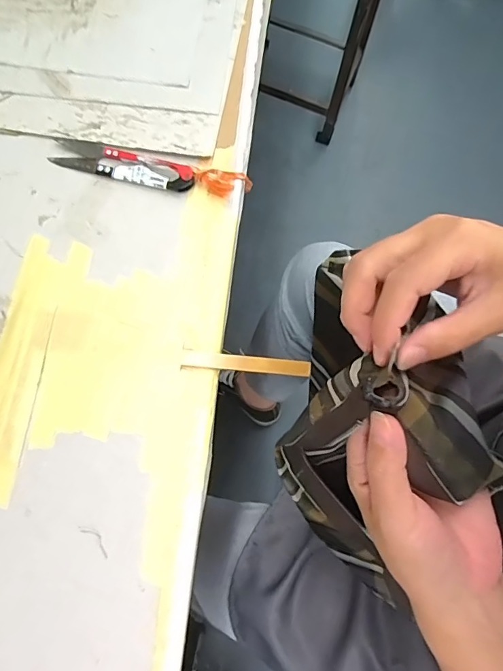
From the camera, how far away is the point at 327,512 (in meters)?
0.359

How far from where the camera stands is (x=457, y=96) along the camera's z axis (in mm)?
1386

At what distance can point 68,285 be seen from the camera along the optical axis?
29.4 cm

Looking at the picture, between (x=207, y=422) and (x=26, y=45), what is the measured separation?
1.104 feet

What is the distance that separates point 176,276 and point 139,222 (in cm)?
4.9

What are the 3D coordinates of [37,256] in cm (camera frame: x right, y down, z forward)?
(-14.1, -5.2, 30.1)

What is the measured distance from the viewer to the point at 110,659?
9.05 inches

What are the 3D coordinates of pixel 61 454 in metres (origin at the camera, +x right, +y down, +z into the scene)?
(-0.109, 0.069, 0.263)

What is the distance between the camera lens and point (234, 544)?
0.466 metres

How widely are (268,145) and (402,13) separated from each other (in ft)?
2.305

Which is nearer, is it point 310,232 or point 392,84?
point 310,232

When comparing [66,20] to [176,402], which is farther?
[66,20]

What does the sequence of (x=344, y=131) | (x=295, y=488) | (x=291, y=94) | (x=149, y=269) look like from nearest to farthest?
1. (x=149, y=269)
2. (x=295, y=488)
3. (x=291, y=94)
4. (x=344, y=131)

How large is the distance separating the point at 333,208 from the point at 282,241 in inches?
7.76

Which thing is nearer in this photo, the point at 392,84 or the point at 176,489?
the point at 176,489

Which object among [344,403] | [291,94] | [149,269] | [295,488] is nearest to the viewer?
[344,403]

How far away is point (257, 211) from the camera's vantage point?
3.878 feet

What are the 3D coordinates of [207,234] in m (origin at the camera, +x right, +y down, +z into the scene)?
(-0.031, -0.070, 0.318)

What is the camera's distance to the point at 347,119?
133.5cm

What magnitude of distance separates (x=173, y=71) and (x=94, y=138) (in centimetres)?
8.6

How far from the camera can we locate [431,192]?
1.344 meters

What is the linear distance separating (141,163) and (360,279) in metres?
0.183

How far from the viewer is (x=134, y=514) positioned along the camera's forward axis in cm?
25.3
